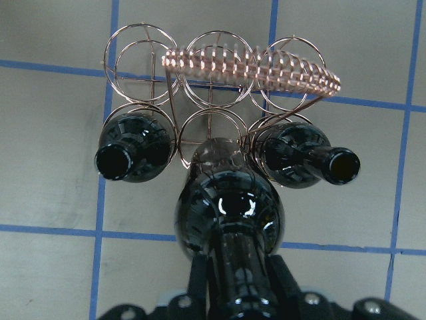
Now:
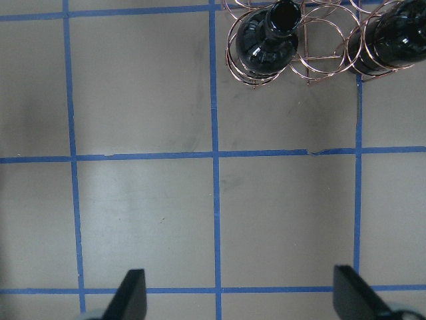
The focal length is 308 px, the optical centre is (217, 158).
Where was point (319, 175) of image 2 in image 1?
hidden
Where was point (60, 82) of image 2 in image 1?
out of view
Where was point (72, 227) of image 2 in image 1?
out of view
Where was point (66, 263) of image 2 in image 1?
out of view
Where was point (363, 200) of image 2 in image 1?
hidden
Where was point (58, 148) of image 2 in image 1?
out of view
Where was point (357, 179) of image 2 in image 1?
hidden
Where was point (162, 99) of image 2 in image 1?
[43, 167]
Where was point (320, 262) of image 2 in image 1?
out of view
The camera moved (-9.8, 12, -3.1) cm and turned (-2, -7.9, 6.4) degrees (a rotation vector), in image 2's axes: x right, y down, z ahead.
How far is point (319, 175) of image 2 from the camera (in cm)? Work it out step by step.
Same point in image 1: hidden, so can't triangulate
Depth ~ 52.1 cm
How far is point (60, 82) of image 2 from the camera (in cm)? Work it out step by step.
Same point in image 1: out of view, so can't triangulate
Depth ~ 52.1 cm
